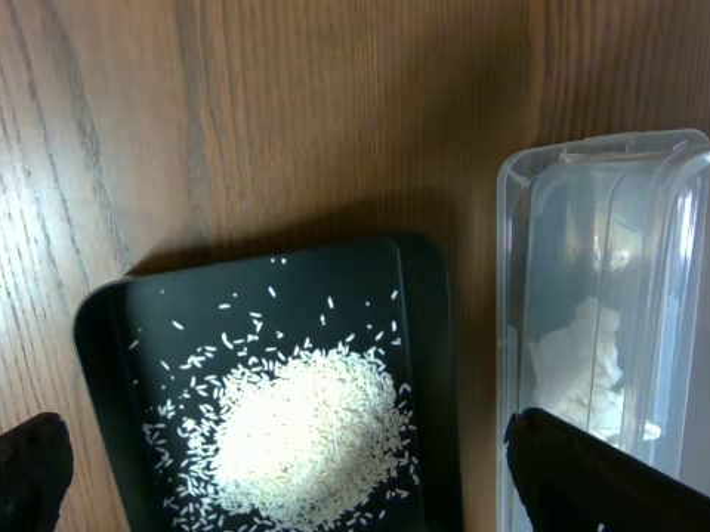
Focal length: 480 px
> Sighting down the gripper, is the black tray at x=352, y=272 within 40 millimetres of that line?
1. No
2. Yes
1
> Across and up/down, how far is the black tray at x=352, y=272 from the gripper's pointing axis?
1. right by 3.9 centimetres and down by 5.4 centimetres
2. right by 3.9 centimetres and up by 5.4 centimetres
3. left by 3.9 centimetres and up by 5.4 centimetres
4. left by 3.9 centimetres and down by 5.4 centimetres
1
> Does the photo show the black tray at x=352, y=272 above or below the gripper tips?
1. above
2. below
1
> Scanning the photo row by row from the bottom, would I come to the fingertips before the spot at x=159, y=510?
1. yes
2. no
2
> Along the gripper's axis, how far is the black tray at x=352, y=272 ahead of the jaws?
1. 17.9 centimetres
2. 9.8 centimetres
1
